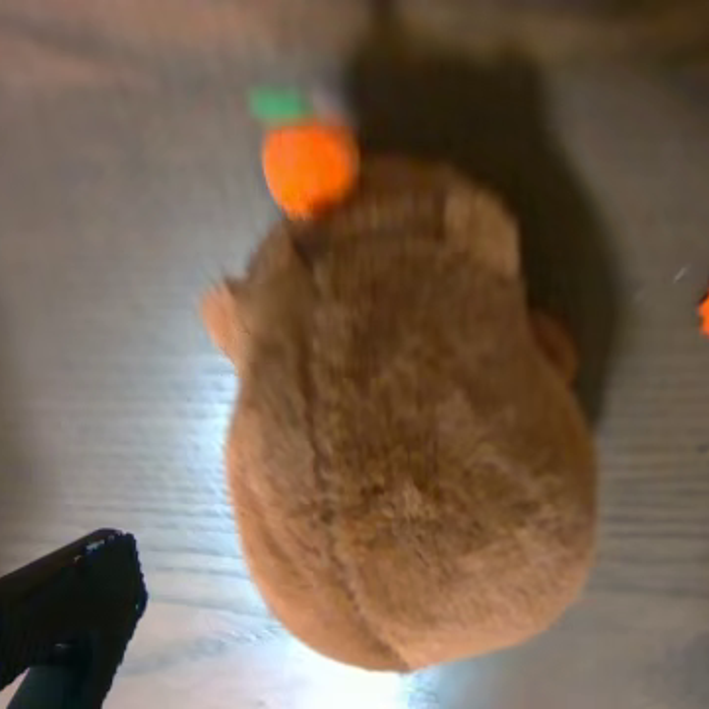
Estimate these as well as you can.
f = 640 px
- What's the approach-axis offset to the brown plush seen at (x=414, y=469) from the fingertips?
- 0.024 m
